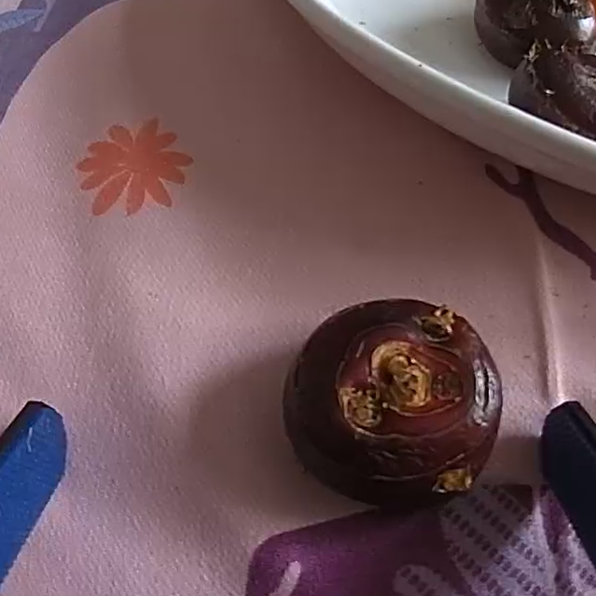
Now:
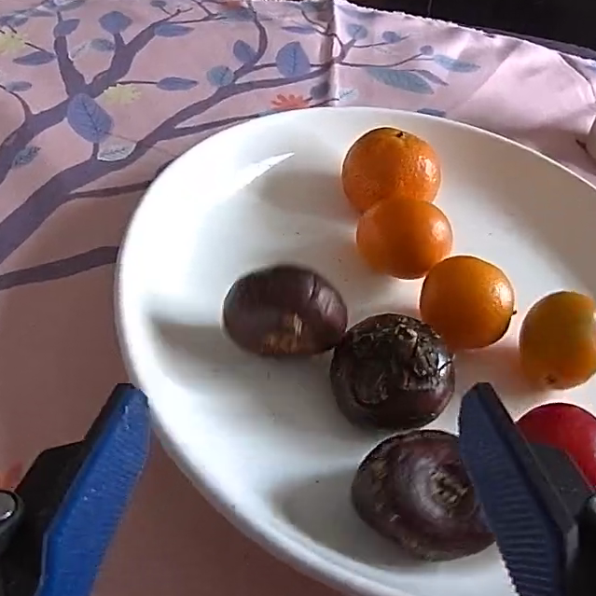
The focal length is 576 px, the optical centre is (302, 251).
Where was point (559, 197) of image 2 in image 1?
out of view
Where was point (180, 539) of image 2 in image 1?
[345, 170]
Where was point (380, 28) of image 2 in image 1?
out of view
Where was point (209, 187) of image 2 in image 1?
out of view
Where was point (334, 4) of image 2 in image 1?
out of view
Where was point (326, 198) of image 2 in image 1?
out of view
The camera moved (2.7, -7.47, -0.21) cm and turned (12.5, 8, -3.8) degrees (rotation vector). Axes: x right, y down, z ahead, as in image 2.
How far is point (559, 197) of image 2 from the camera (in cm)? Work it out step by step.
In image 1: out of view, so can't triangulate
Depth by eye ≈ 28.9 cm
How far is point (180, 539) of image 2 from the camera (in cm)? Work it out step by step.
In image 1: (345, 170)
Lens distortion: too large to triangulate
Depth by eye ≈ 15.5 cm
